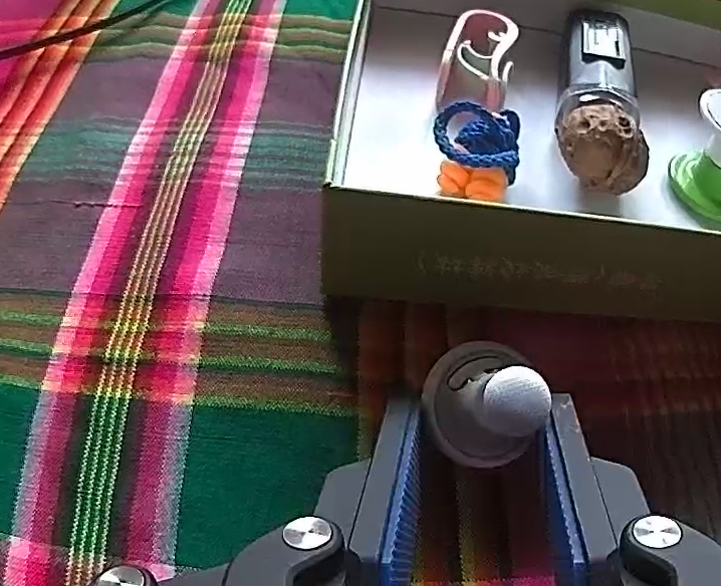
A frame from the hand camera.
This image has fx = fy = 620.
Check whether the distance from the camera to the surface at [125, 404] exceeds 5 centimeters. yes
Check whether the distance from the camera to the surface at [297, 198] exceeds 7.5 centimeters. yes
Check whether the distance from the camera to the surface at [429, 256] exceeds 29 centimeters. no
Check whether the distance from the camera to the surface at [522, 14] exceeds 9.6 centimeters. yes
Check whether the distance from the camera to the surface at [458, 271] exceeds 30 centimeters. no
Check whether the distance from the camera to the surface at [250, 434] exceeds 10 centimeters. yes
